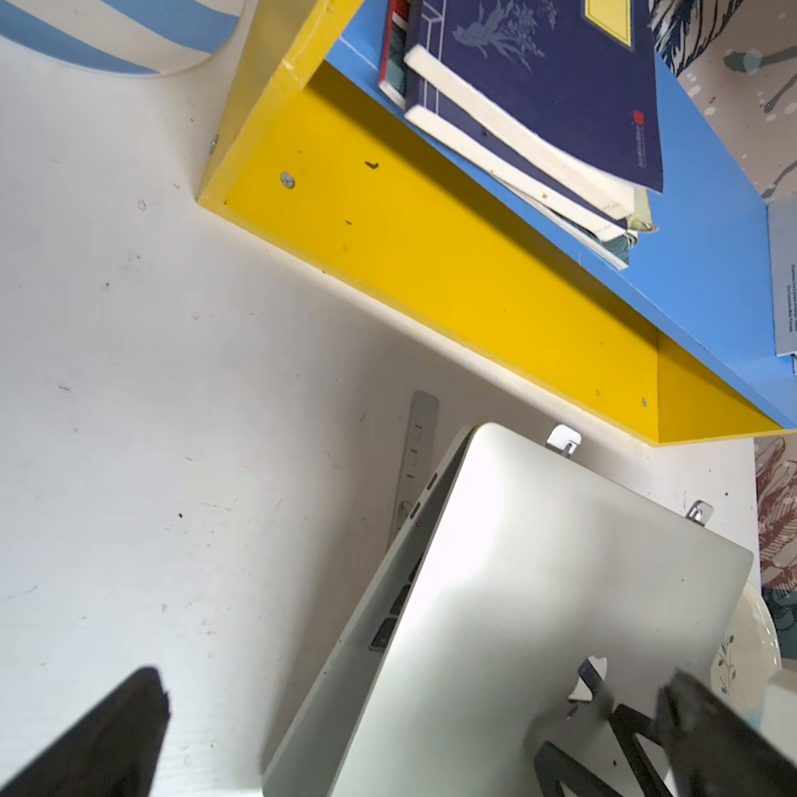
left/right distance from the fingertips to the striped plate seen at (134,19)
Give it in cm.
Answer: left 15.7 centimeters
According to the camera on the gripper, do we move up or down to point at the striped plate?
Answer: up
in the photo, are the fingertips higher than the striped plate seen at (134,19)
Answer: no
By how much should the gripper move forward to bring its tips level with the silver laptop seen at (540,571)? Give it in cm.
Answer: 13.1 centimeters
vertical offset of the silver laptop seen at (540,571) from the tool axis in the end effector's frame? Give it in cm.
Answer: down 9.8 centimeters
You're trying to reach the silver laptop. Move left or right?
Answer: right
